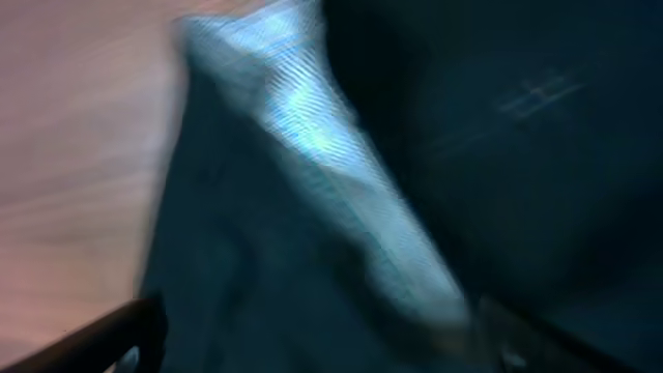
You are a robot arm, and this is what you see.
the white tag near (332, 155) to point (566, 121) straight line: 108mm
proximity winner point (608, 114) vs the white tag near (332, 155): point (608, 114)
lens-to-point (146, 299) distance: 85mm
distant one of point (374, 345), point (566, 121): point (374, 345)
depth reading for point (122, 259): 255mm
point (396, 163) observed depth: 171mm
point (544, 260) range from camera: 153mm
